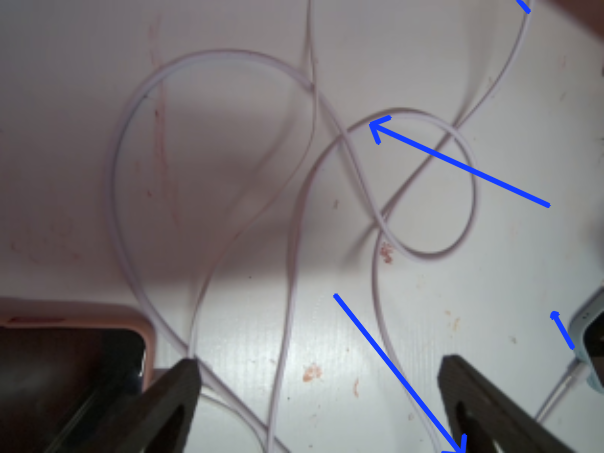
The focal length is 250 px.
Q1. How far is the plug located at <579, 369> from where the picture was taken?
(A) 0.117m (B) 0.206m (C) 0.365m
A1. (B)

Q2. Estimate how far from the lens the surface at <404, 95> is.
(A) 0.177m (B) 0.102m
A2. (A)

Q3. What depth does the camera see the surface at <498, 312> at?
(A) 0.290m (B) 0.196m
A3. (B)

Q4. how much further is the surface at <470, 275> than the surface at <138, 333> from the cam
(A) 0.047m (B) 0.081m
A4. (A)

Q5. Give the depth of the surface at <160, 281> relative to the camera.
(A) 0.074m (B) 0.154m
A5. (B)

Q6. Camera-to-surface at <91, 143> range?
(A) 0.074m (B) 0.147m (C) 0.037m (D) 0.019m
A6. (B)

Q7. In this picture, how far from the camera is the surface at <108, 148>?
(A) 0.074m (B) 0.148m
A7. (B)

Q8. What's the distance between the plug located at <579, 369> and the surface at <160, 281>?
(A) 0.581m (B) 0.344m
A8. (B)

